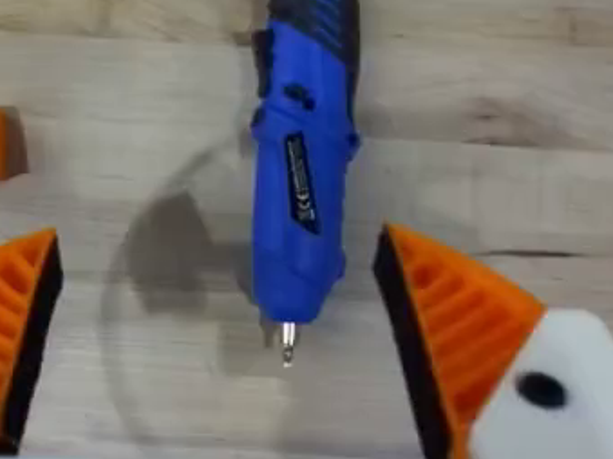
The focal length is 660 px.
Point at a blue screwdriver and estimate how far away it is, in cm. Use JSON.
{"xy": [306, 49], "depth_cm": 32.7}
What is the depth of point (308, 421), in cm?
37.2
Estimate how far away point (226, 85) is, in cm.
36.6
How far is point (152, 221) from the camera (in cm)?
37.0
